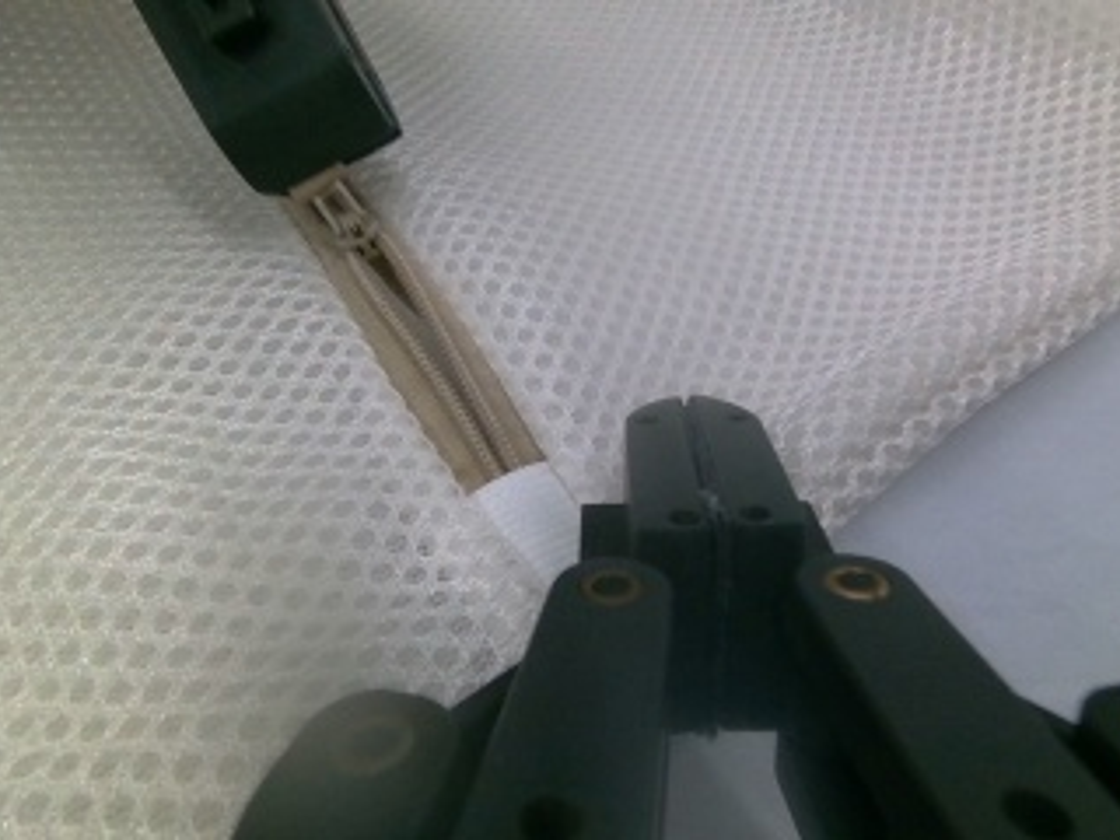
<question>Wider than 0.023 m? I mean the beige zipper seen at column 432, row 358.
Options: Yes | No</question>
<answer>No</answer>
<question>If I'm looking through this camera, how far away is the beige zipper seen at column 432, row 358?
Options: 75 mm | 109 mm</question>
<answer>109 mm</answer>
